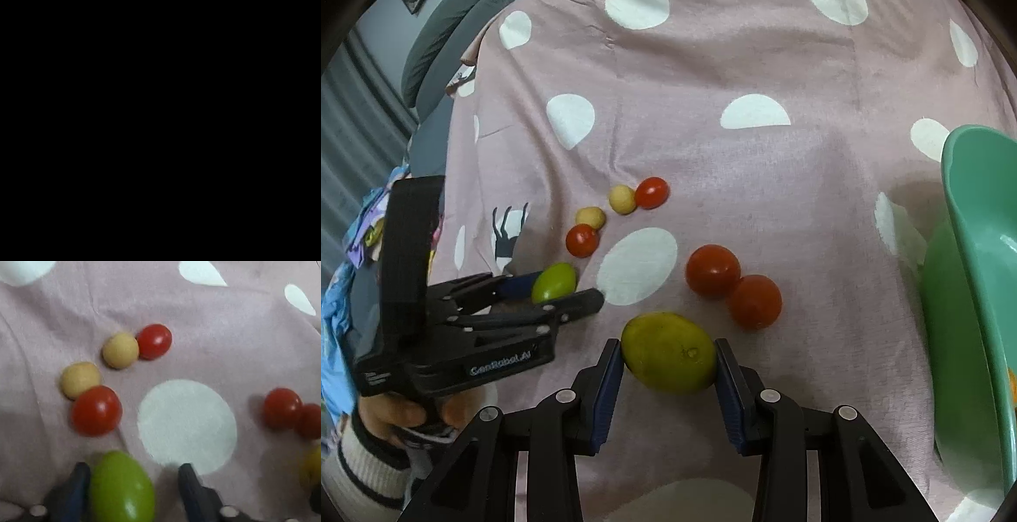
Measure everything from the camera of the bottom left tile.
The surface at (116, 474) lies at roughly 9.2 cm from the camera.
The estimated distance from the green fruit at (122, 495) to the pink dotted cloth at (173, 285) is 18.3 cm.
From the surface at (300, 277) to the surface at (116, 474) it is 44.0 cm.
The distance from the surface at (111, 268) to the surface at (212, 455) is 16.8 cm.
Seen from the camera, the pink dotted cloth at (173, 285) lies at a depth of 19.3 cm.
